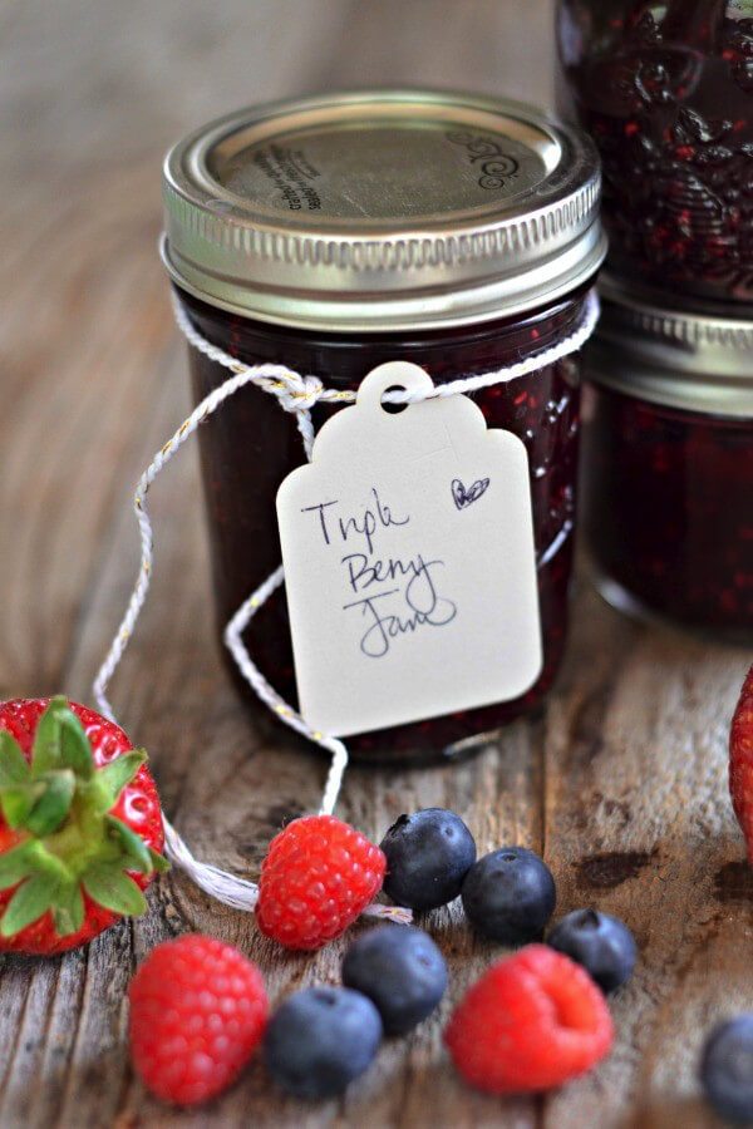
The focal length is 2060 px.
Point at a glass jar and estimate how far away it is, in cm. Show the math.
Location: (379, 291)
Edge pixels: (384, 95), (384, 758)
Span in the image = 758 - 95 = 663 px
True span ≈ 10.7 cm
Depth = focal length × true span / span in the image = 2060 × 10.7 / 663 = 33.2 cm
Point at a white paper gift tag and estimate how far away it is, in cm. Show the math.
Location: (408, 562)
Edge pixels: (400, 723), (416, 366)
Span in the image = √((416 - 400)² + (723 - 366)²) = 357 px
True span ≈ 5.9 cm
Depth = focal length × true span / span in the image = 2060 × 5.9 / 357 = 34.0 cm
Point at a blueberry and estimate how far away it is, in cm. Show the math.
Location: (321, 1041)
Edge pixels: (274, 1078), (370, 1001)
Span in the image = √((370 - 274)² + (1078 - 1001)²) = 123 px
True span ≈ 1.7 cm
Depth = focal length × true span / span in the image = 2060 × 1.7 / 123 = 28.5 cm
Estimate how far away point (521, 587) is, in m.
0.35
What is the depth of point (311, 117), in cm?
36.8
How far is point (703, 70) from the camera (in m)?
0.34
